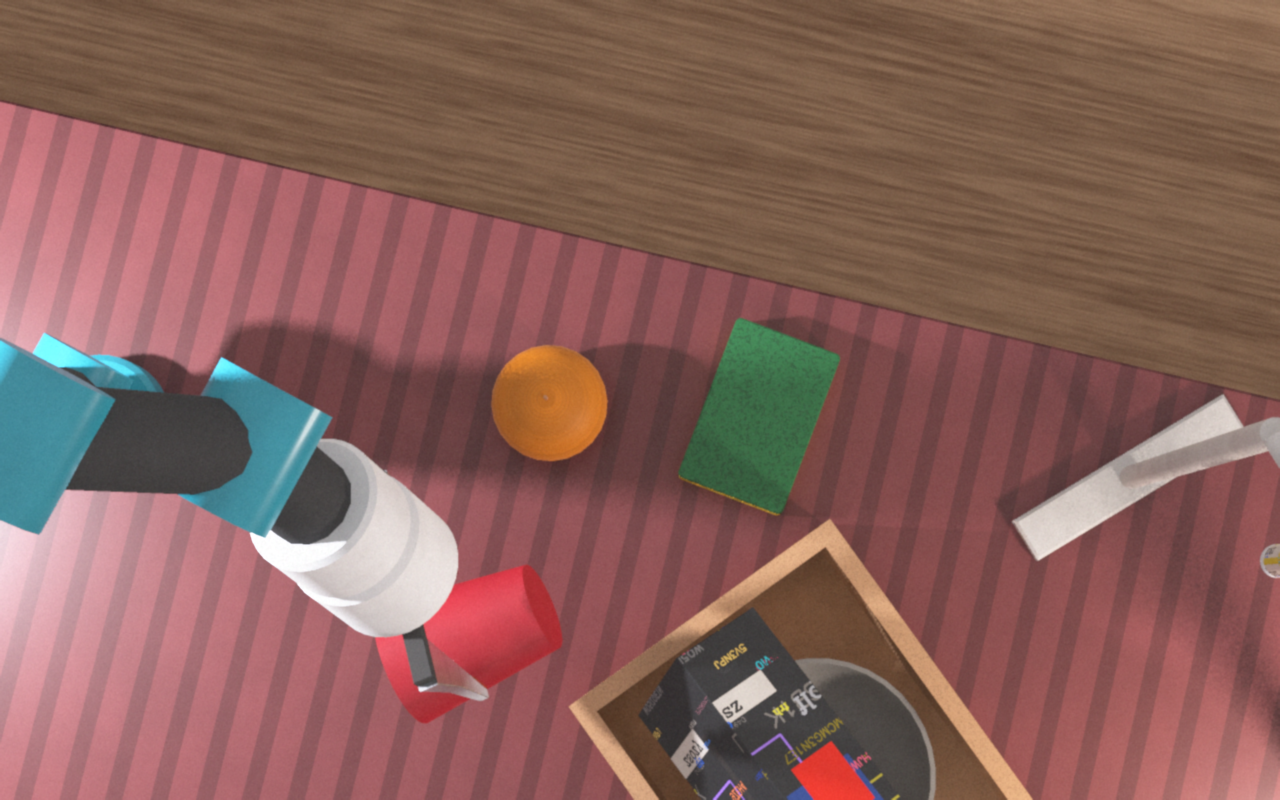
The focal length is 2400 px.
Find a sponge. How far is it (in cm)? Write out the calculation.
Location: (759, 416)
Edges: (728, 496), (789, 336)
Apparent size = √((789 - 728)² + (496 - 336)²) = 171 px
Actual size ≈ 11.1 cm
Distance = focal length · actual size / apparent size = 2400 · 11.1 / 171 = 155.8 cm
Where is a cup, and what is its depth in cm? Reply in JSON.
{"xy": [479, 636], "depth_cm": 136.3}
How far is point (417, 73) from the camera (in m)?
2.34
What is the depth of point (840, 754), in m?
1.40
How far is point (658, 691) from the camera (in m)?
1.45
